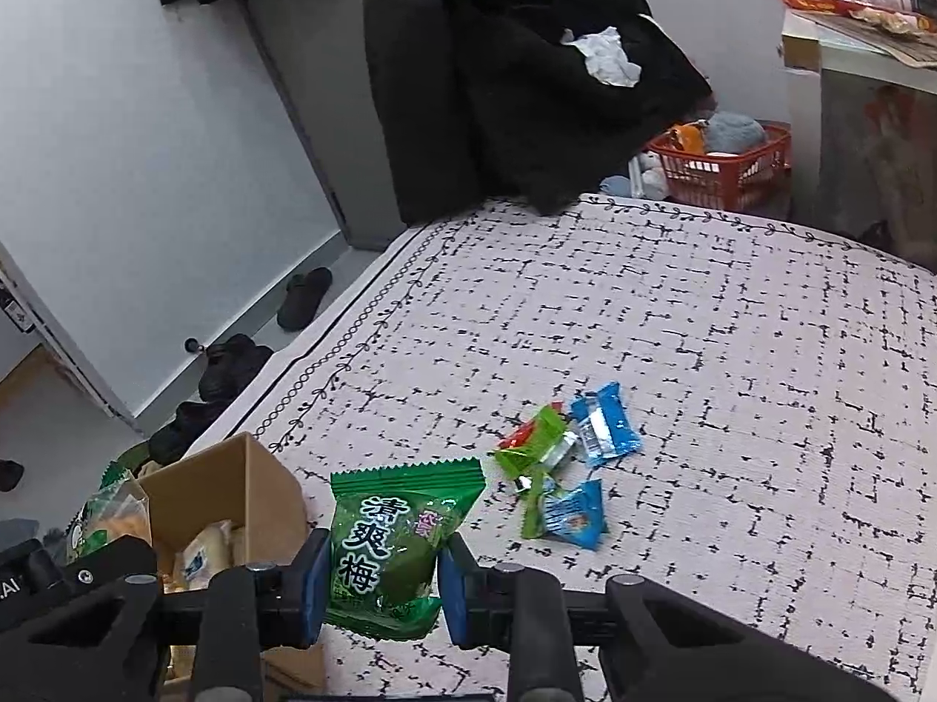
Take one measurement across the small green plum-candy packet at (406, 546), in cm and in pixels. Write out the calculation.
Physical span ~ 4.5 cm
Opposite edges: (405, 640), (408, 466)
Span in pixels = sqrt((408 - 405)**2 + (640 - 466)**2) = 174 px
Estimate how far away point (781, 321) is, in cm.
39.5
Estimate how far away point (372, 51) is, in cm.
67.2
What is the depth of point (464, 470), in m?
0.143
